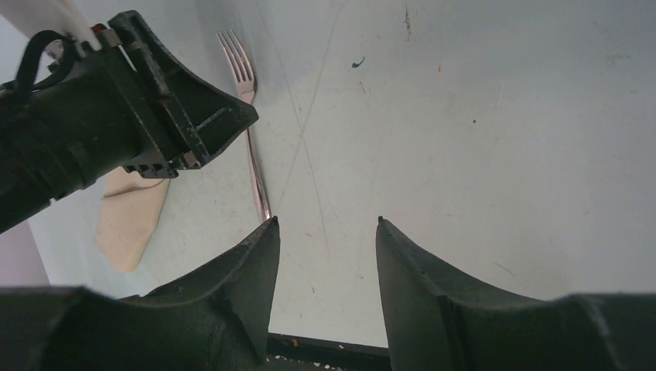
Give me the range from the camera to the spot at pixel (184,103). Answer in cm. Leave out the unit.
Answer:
22.9
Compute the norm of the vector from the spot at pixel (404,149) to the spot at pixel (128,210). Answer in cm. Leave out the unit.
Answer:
36.0
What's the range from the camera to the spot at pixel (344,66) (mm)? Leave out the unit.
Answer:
265
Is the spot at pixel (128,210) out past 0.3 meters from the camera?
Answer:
yes
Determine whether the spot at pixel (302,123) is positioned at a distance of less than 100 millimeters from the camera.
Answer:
no
